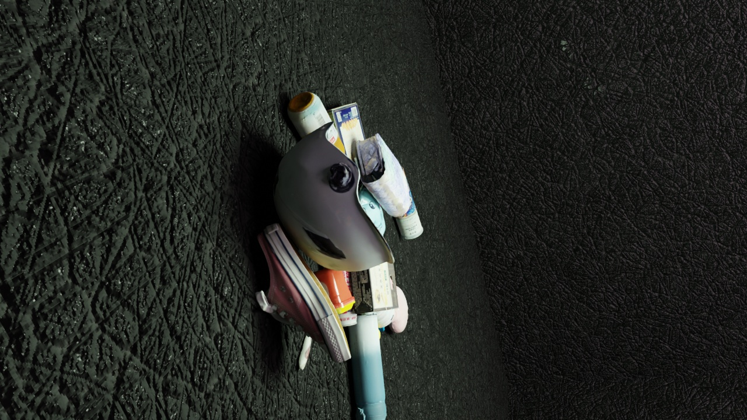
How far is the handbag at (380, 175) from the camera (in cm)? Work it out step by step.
Endpoints: (361, 140), (405, 214)
Real span ≈ 20.0 cm
Apparent span = √((405 − 361)² + (214 − 140)²) = 86 px
Focal length ≈ 540 px
Depth = focal length × real span ÷ apparent span = 540 × 20.0 ÷ 86 = 125.6 cm
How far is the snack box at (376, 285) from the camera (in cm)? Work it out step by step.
Endpoints: (370, 268), (377, 311)
Real span ≈ 8.8 cm
Apparent span = √((377 − 370)² + (311 − 268)²) = 44 px
Depth = focal length × real span ÷ apparent span = 540 × 8.8 ÷ 44 = 108.0 cm
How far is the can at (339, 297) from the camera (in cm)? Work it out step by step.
Endpoints: (326, 269), (355, 325)
Real span ≈ 12.3 cm
Apparent span = √((355 − 326)² + (325 − 269)²) = 63 px
Depth = focal length × real span ÷ apparent span = 540 × 12.3 ÷ 63 = 105.4 cm
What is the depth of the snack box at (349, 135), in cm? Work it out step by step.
Endpoints: (334, 107), (356, 160)
Real span ≈ 13.2 cm
Apparent span = √((356 − 334)² + (160 − 107)²) = 57 px
Depth = focal length × real span ÷ apparent span = 540 × 13.2 ÷ 57 = 125.1 cm
